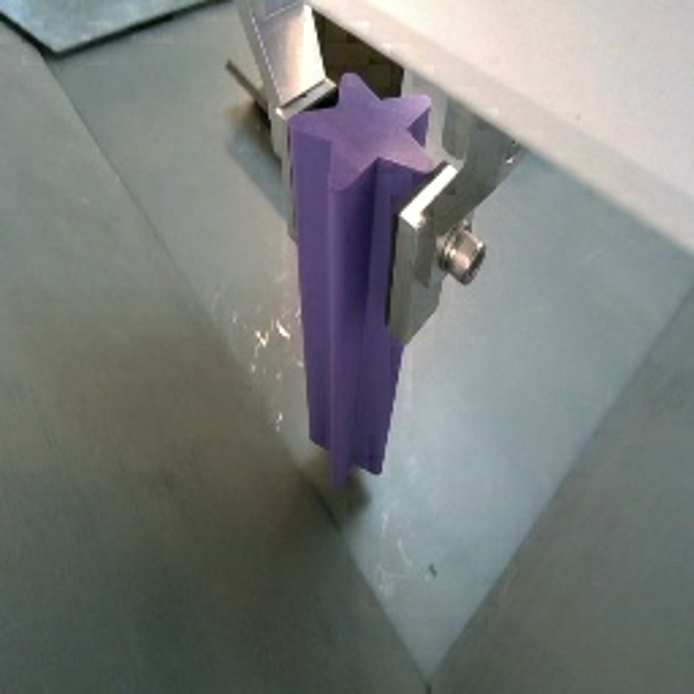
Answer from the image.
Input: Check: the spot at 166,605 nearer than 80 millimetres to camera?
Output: no
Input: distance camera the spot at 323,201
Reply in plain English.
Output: From the viewpoint of this photo, the spot at 323,201 is 125 millimetres away.
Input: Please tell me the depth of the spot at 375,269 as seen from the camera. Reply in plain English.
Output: The spot at 375,269 has a depth from the camera of 137 millimetres.
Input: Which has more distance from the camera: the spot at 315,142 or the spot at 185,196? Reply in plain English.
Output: Between the spot at 185,196 and the spot at 315,142, the more distant from the lens is the spot at 185,196.
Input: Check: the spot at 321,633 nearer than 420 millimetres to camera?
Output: yes
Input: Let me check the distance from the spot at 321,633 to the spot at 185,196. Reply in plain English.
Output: A string stretched from the spot at 321,633 to the spot at 185,196 would measure 282 millimetres.
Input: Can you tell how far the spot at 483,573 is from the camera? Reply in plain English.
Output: The camera is separated from the spot at 483,573 by 231 millimetres.
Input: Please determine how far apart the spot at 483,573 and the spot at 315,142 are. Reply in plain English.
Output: Measured point to point, the spot at 483,573 and the spot at 315,142 are 198 millimetres apart.
